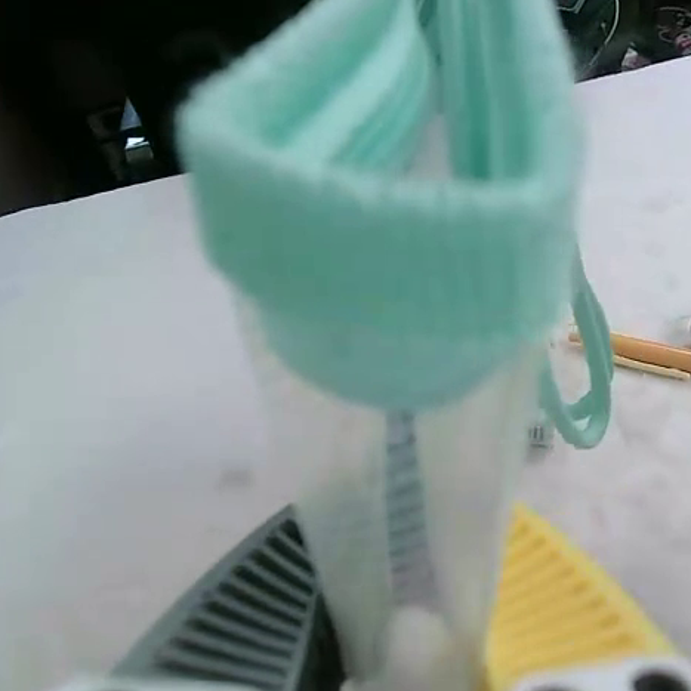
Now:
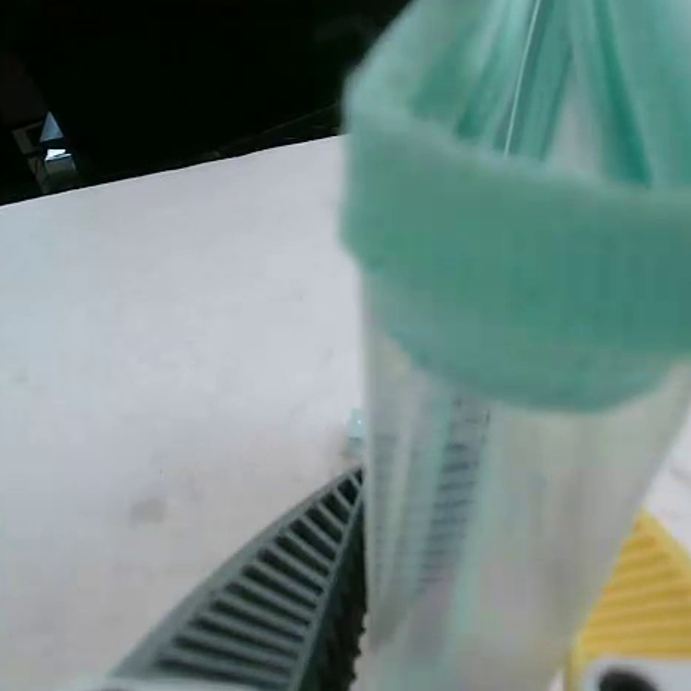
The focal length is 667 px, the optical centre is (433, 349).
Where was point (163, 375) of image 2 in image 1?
[247, 355]
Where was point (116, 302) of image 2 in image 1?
[202, 287]
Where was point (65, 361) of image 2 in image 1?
[159, 341]
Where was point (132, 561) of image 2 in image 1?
[223, 523]
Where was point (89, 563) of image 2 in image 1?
[185, 523]
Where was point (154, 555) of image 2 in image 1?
[243, 518]
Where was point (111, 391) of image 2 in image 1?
[201, 369]
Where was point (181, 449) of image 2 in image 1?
[264, 423]
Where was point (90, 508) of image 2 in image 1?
[185, 474]
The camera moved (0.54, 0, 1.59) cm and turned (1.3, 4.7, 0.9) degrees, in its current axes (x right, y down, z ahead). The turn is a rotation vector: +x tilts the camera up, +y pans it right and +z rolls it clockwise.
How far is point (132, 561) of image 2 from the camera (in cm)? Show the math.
In image 1: (223, 523)
Lens distortion: small
Without the rotation = (223, 523) rotated by (-1.3, -4.7, -0.9) degrees = (163, 549)
Shift in x = 163 − 132 = 31 px
Pixels from centre = 163 − 433 = -270 px
Depth = (focal length × move right − pixels from centre × move ahead) ÷ shift = (667 × 0.54 − (-270) × 1.59) ÷ 31 = (360.18 − (-429.3)) ÷ 31 = 789.48 ÷ 31 = 25.5 cm
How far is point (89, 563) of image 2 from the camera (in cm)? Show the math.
In image 1: (185, 523)
Lens distortion: small
Without the rotation = (185, 523) rotated by (-1.3, -4.7, -0.9) degrees = (122, 550)
Shift in x = 122 − 89 = 33 px
Pixels from centre = 122 − 433 = -311 px
Depth = (focal length × move right − pixels from centre × move ahead) ÷ shift = (667 × 0.54 − (-311) × 1.59) ÷ 33 = (360.18 − (-494.49)) ÷ 33 = 854.67 ÷ 33 = 25.9 cm
